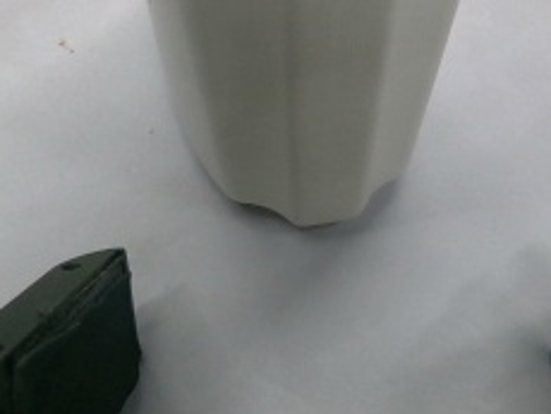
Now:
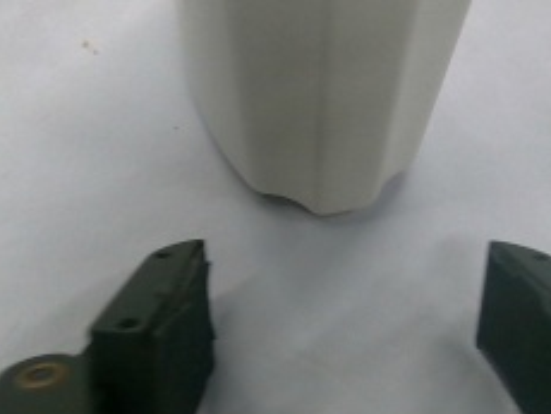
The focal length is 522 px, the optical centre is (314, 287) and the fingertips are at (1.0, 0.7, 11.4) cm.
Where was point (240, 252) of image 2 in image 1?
[210, 265]
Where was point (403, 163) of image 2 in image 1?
[394, 171]
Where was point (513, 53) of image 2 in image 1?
[520, 55]
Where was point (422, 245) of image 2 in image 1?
[418, 261]
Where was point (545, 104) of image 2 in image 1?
out of view
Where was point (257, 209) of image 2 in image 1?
[233, 219]
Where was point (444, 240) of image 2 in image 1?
[441, 256]
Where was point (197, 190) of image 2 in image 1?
[169, 197]
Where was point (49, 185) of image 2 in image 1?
[12, 191]
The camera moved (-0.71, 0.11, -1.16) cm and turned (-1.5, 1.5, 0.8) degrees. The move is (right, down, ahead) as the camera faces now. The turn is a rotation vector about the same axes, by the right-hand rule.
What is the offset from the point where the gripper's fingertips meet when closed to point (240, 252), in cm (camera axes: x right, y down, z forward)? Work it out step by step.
Match in image 1: (210, 265)
Lens distortion: small
Without the rotation = (210, 265) rotated by (1.5, -1.5, -0.8) degrees = (195, 253)
Disparity in x = 195 - 240 = -45 px
Pixels from centre = 195 - 314 = -119 px
Depth = (focal length * move right - pixels from centre * move ahead) / disparity = (522 * (-0.71) - (-119) * (-1.16)) / (-45) = (-370.62 - 138.04) / (-45) = -508.66 / (-45) = 11.3 cm
Right of the camera = (x - centre x) * depth / focal length = (240 - 314) * 11.3 / 522 = -1.6 cm
Down from the camera = (y - centre y) * depth / focal length = (252 - 287) * 11.3 / 522 = -0.8 cm
From the fingertips = (right, down, depth) - fingertips = (-1.6, -0.8, 11.3) - (1.0, 0.7, 11.4) = (-2.6, -1.5, -0.1) cm
Between the fingers? maybe
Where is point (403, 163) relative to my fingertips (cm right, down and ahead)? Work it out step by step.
Match in image 1: (394, 171)
Lens distortion: small
Without the rotation = (394, 171) rotated by (1.5, -1.5, -0.8) degrees = (379, 156)
Disparity in x = 379 - 403 = -24 px
Pixels from centre = 379 - 314 = 65 px
Depth = (focal length * move right - pixels from centre * move ahead) / disparity = (522 * (-0.71) - 65 * (-1.16)) / (-24) = (-370.62 - (-75.4)) / (-24) = -295.22 / (-24) = 12.3 cm
Right of the camera = (x - centre x) * depth / focal length = (403 - 314) * 12.3 / 522 = 2.1 cm
Down from the camera = (y - centre y) * depth / focal length = (163 - 287) * 12.3 / 522 = -2.9 cm
From the fingertips = (right, down, depth) - fingertips = (2.1, -2.9, 12.3) - (1.0, 0.7, 11.4) = (1.1, -3.6, 0.9) cm
Between the fingers? no
